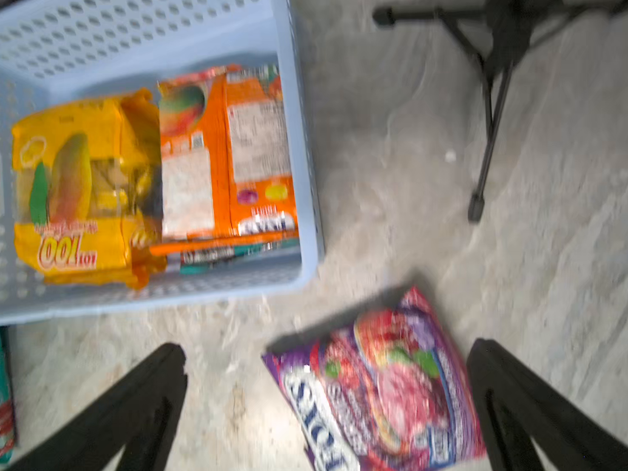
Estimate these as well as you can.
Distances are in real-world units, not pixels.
Between the point at x=362, y=28 and the point at x=338, y=205, the distance is 16.4 centimeters.
Measured from the camera, the point at x=362, y=28 is 27.5 centimeters away.
The distance from the point at x=118, y=447 to the point at x=427, y=181 is 25.1 centimeters.
Looking through the camera, the point at x=213, y=459 is about 26.7 centimeters away.
The point at x=7, y=217 and the point at x=213, y=459 sit about 31.4 centimeters from each other.
Relative to the camera, the point at x=62, y=24 sits at a depth of 26.9 centimeters.
